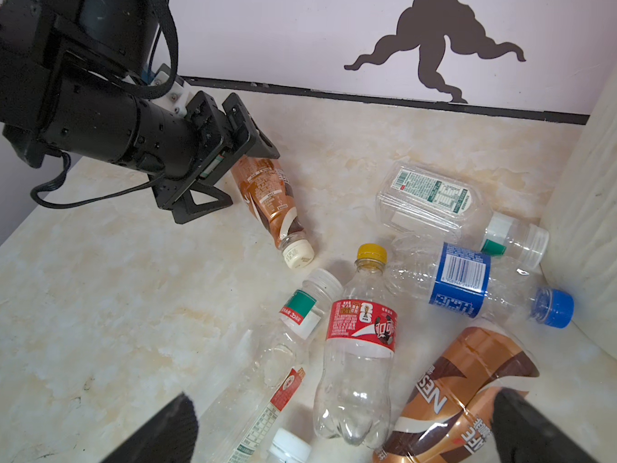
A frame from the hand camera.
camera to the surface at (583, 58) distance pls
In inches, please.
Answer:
I'd say 13.6 in.
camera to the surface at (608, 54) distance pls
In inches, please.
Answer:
I'd say 13.0 in.
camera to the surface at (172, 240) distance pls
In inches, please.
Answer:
I'd say 17.0 in.
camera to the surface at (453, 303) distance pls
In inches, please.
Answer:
I'd say 10.1 in.
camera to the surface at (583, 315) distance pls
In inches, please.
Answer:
I'd say 9.3 in.
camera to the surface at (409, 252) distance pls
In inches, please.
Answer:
I'd say 10.9 in.
